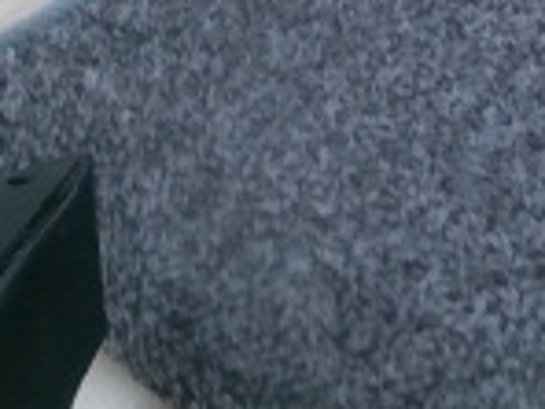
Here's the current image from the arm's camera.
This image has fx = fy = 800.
**Question:** I'd like the distance from the camera to pixel x=395, y=149. Reply in plain English.
**Answer:** Pixel x=395, y=149 is at a depth of 15.0cm.

**Question:** In this image, is pixel x=458, y=377 over 5.5cm away from the camera? Write 1 for yes and 0 for no.
**Answer:** 1

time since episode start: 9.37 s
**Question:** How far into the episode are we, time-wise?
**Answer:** We're 9.37 s into the episode.

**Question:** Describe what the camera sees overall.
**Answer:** A grey, speckled, fuzzy fabric fills most of the frame, seen close up and a bit blurry. A dark, hard-edged part comes in at the left side. Small patches of a pale surface show at the top-left and bottom-left corners.

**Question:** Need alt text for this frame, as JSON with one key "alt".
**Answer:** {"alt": "Blurry close-up of grey speckled fabric with a dark gripper part at the left edge"}

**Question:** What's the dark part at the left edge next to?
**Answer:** It's next to the grey speckled fabric.

**Question:** I want to know how far the grey rectangular pile-fabric towel near x=462, y=193 is from the camera. Reply in plain English.
**Answer:** The depth of the grey rectangular pile-fabric towel near x=462, y=193 is 14.6cm.

